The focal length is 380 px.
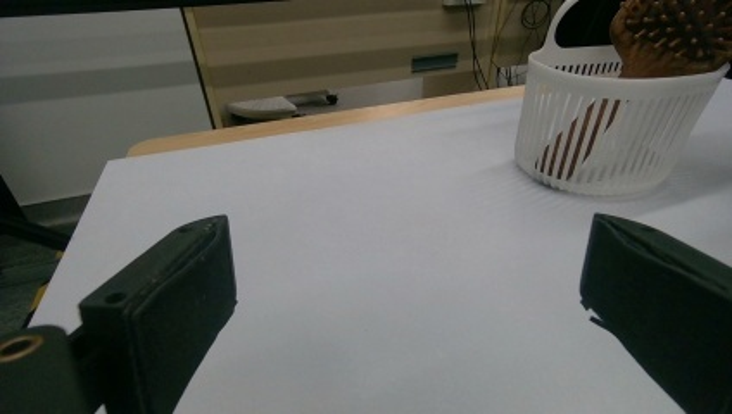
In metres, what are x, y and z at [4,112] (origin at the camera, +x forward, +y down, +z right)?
(1.105, -0.280, -1.073)

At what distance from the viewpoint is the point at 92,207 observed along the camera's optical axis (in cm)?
29.9

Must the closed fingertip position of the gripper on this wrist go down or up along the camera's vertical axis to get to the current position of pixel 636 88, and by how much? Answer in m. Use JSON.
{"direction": "up", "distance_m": 0.085}

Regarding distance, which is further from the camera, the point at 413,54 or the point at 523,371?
the point at 413,54

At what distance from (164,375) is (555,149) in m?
0.299

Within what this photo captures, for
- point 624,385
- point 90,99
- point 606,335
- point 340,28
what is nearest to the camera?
point 624,385

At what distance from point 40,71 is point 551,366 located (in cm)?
146.2

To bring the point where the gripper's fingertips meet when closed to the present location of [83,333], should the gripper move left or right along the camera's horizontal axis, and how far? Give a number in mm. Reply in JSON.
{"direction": "left", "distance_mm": 55}

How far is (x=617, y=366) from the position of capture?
179 mm

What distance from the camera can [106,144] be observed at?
123.8 cm

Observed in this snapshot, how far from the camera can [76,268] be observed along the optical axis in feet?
0.798

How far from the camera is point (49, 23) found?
41.09 inches

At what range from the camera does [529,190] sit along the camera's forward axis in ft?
1.010

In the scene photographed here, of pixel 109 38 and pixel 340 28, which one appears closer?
pixel 109 38

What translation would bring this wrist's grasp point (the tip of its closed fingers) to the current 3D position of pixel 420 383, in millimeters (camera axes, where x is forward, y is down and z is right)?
(62, 75, 16)

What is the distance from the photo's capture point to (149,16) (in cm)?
111.3

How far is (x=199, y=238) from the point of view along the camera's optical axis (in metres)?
0.080

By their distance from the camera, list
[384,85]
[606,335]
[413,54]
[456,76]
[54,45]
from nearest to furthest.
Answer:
1. [606,335]
2. [54,45]
3. [413,54]
4. [456,76]
5. [384,85]

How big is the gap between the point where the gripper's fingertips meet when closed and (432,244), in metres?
0.149

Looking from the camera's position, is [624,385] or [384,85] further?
[384,85]

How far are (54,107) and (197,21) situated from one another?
511 mm

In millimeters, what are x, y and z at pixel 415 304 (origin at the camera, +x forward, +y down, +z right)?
(214, 55, 28)

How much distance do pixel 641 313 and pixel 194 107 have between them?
1419mm

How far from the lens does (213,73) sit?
1285 millimetres

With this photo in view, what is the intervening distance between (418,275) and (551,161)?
15.4 centimetres

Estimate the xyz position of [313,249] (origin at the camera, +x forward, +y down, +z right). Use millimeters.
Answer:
(255, 28, -36)

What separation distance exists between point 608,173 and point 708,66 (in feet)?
0.315
